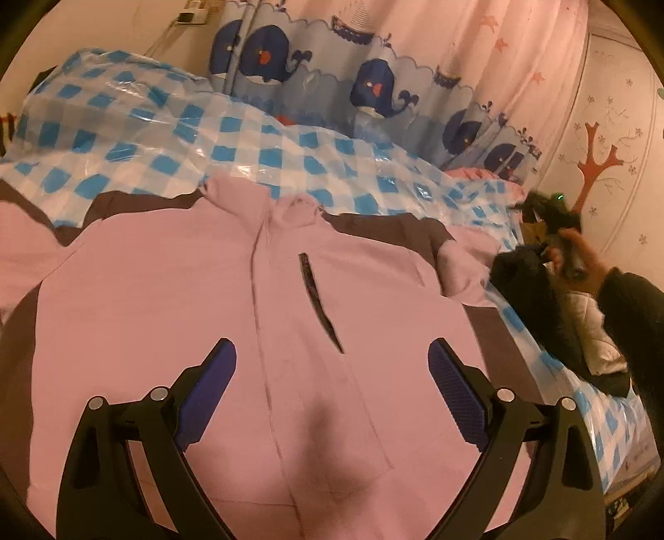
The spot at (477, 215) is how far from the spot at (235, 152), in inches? ~35.0 in.
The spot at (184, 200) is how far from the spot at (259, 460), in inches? ~12.5 in.
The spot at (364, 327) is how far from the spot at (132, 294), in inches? ~8.8 in.
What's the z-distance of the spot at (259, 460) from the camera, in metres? ~0.125 m.
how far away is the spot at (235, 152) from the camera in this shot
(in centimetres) ~50.5 cm.
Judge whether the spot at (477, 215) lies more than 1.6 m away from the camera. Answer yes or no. No.
